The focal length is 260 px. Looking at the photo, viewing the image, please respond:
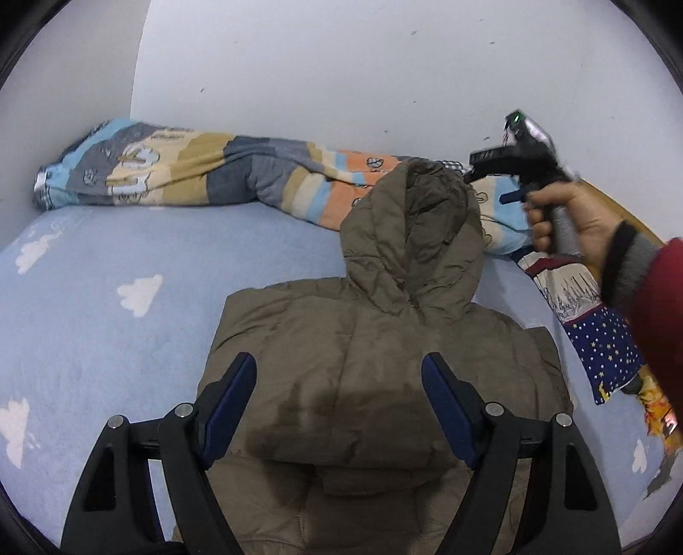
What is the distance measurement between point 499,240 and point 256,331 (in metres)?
0.646

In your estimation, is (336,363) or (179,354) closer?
(336,363)

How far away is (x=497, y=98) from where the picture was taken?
28.92 inches

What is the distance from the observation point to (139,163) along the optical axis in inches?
17.36

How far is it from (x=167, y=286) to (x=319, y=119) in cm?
80.6

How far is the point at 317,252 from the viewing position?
0.481 metres

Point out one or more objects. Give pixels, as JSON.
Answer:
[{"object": "bed", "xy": [107, 333]}]

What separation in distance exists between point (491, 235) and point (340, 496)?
0.662m

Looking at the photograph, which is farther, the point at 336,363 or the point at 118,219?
the point at 118,219

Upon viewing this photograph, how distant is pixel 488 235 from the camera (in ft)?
1.950

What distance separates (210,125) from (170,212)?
0.567 meters

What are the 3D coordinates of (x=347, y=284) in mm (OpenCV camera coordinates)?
(11, -1, 367)

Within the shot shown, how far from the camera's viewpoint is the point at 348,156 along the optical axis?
640 mm

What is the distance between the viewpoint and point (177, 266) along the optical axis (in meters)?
0.357

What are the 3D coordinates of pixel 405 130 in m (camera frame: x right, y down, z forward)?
(0.254, -0.592, 0.861)

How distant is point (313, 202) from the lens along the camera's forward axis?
522 mm

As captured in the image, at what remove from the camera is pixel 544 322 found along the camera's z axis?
0.500m

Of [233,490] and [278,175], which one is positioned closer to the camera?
[233,490]
